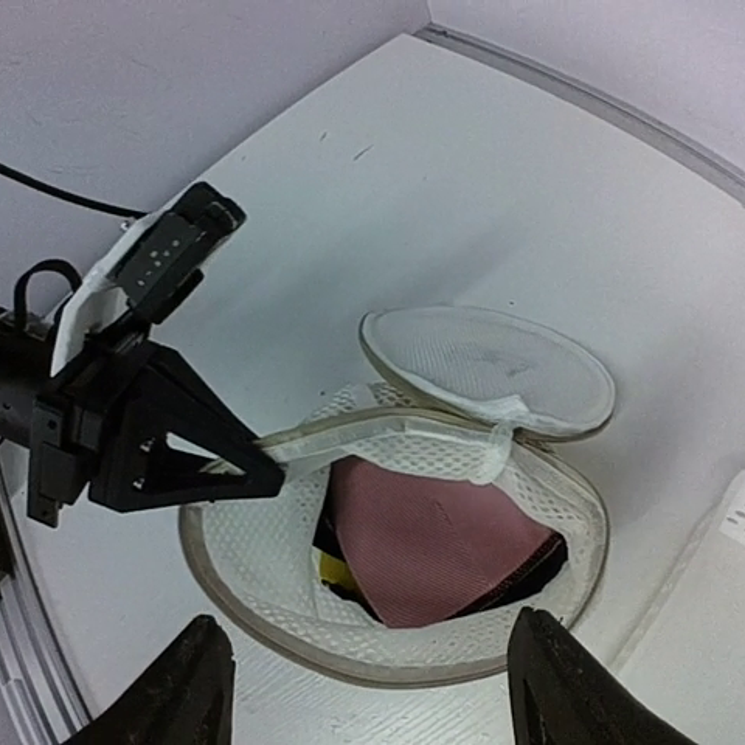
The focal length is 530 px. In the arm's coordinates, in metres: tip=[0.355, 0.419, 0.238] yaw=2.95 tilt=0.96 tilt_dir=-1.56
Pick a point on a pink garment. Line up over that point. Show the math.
Pink garment: pixel (430, 544)
Where the gripper would land: (460, 632)
Gap right in the image ≈ -0.016 m
Gap up in the image ≈ 0.045 m
Image right, in the arm's axes = (cos(yaw), sin(yaw)) = (cos(2.95), sin(2.95)) = (-0.982, 0.190)
Image up, in the arm's axes = (-sin(yaw), cos(yaw)) = (-0.190, -0.982)
Move = gap right × image right + gap up × image up = -0.016 × (-0.982, 0.190) + 0.045 × (-0.190, -0.982) = (0.007, -0.047) m
New position = tip + move = (0.355, 0.419) + (0.007, -0.047) = (0.362, 0.372) m
Length of the move = √(0.007² + (-0.047)²) = 0.048 m
Lined up already (within 0.02 m)? 0.048 ≥ 0.02, so no
